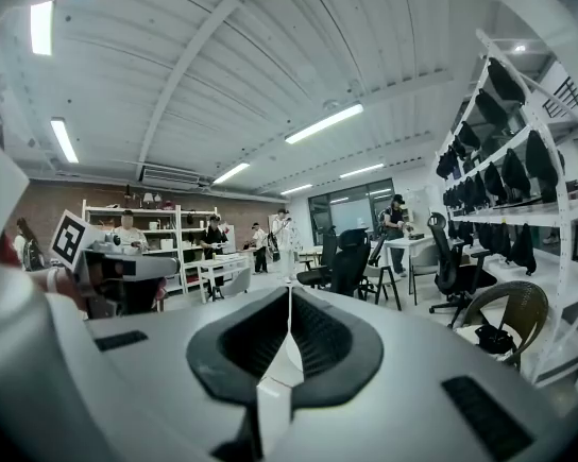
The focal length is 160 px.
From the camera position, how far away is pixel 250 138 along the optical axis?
258.3 centimetres

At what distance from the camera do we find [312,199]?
5.315 meters

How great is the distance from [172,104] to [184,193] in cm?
301.2

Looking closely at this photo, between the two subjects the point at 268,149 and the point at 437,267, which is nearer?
the point at 437,267

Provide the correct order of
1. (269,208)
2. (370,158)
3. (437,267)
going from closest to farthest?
(437,267) < (370,158) < (269,208)

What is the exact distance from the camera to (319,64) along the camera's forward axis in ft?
3.878

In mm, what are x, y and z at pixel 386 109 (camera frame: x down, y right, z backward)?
(-1934, 1599, -1913)

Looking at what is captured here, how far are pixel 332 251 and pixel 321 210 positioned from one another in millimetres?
3036

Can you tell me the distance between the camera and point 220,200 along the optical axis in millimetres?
4828

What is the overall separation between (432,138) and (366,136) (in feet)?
5.540

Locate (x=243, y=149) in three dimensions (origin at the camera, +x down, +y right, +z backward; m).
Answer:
(-1.637, -0.927, -2.913)

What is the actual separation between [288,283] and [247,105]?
3510 mm

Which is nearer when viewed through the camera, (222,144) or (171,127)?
(171,127)

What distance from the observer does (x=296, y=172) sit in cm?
453.3

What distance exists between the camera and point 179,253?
127.70 inches

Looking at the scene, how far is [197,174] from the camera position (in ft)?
11.592

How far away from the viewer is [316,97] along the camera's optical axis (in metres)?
1.710

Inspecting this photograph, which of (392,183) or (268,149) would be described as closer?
(268,149)

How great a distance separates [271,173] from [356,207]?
2.947 meters

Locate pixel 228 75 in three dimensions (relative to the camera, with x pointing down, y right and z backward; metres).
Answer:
(-1.696, -0.689, -1.234)

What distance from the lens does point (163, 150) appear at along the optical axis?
236.9 cm

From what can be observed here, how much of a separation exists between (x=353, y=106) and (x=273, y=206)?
4596 mm

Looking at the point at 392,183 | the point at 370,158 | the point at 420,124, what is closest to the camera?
the point at 420,124
